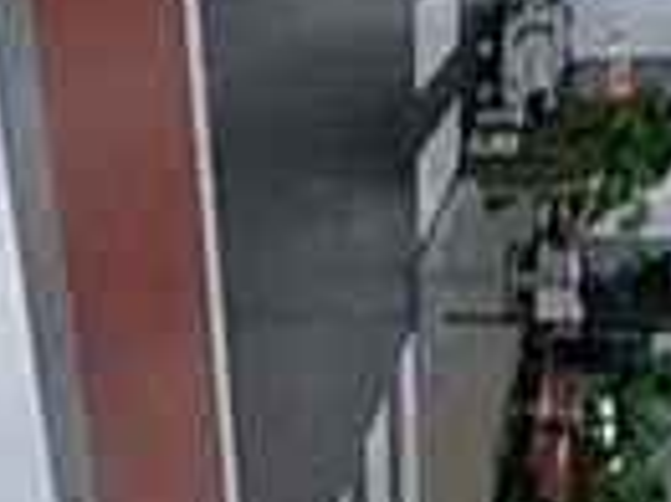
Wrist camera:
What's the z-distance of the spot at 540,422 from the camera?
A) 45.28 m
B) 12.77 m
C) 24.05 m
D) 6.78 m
B

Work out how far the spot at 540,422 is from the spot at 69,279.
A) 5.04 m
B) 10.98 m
B

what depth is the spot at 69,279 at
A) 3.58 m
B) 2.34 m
B

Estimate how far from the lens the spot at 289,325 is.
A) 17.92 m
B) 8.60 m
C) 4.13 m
C

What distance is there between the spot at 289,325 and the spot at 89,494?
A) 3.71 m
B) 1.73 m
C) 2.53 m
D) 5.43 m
B

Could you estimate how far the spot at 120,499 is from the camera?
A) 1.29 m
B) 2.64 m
B

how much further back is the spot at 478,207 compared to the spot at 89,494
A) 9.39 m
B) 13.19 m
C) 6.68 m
C

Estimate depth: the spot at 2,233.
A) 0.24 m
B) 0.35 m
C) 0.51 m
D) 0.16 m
C

